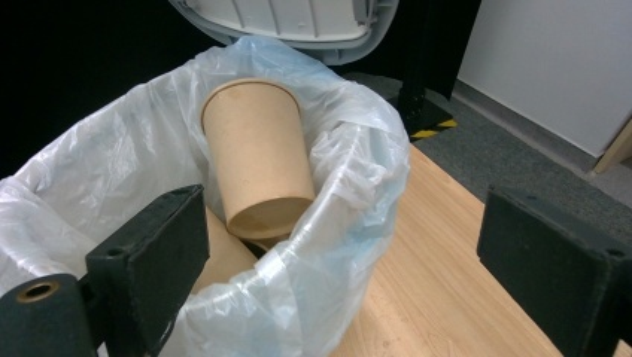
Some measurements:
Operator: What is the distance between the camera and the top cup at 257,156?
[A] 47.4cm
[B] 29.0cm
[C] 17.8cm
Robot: C
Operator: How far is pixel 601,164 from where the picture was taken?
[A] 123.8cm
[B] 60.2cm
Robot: A
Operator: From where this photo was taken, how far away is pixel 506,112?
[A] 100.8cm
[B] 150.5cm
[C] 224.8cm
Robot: B
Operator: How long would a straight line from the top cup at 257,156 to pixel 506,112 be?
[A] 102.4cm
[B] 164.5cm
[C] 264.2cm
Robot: B
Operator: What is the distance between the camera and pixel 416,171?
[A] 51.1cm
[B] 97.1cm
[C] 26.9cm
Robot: A
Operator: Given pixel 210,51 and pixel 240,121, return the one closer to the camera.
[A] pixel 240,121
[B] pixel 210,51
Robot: A
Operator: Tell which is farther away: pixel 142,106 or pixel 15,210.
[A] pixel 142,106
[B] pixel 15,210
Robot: A
